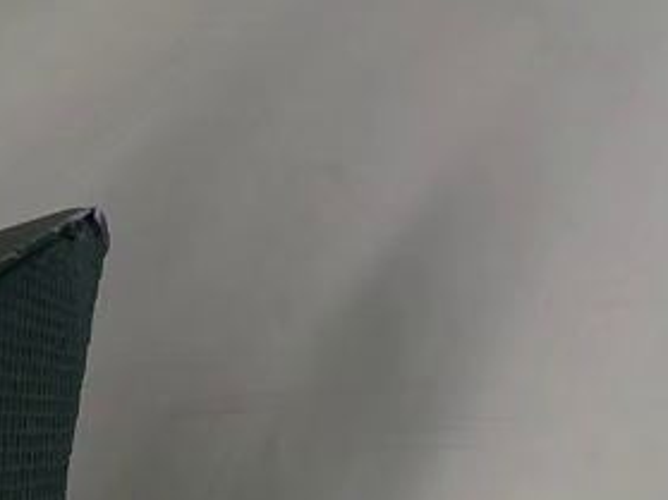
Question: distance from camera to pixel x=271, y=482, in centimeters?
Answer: 17.5 centimeters

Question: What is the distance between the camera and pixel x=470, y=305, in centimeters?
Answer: 20.5 centimeters

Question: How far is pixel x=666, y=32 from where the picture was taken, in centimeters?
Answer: 27.0 centimeters

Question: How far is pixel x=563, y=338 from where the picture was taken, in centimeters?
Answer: 20.5 centimeters

